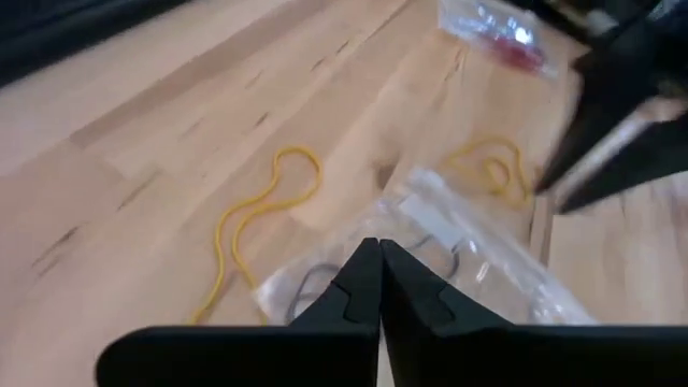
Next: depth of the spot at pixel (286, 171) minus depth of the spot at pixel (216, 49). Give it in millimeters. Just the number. -48
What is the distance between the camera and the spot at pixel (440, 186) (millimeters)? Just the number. 265
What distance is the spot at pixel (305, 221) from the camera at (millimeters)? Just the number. 215
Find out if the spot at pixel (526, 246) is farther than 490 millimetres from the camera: no
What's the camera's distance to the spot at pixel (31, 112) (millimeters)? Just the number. 204
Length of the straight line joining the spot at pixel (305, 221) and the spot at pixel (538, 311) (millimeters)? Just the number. 163
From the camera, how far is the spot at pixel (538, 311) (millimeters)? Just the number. 227
